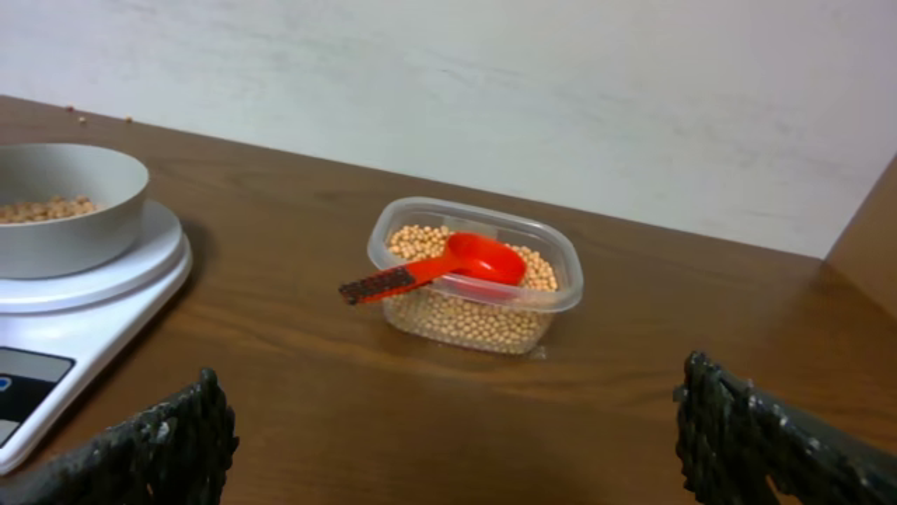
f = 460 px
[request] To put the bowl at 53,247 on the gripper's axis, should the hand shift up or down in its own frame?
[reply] In the gripper's own frame, the vertical direction toward the bowl at 53,247 is down.
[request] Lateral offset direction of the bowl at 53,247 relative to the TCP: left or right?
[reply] I'm going with left.
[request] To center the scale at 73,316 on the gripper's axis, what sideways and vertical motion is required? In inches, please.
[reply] Move 8.9 in to the left and 3.1 in down.
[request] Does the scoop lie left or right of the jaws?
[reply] Right, I think.
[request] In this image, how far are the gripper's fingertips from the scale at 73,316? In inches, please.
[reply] About 11.3 in from the scale.
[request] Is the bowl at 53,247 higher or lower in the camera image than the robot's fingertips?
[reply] The bowl at 53,247 is higher in the camera image.
